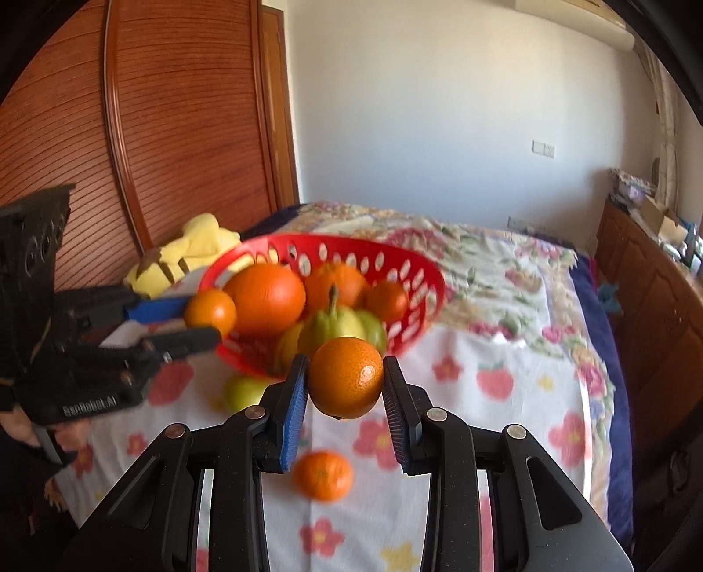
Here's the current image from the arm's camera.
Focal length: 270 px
### How far away does point 471,107 sit from the point where this was shot?
[A] 53.0 inches
[B] 13.0 inches
[C] 26.2 inches
A

### Is the separation between point 280,403 and the camera under 1.5 inches?
[A] Yes
[B] No
B

### I'd like to know the distance between point 259,434 and point 280,403. Measure in inches.
0.5 inches.

### Is point 451,262 nearer the camera than point 419,425 is?
[A] Yes
[B] No
B

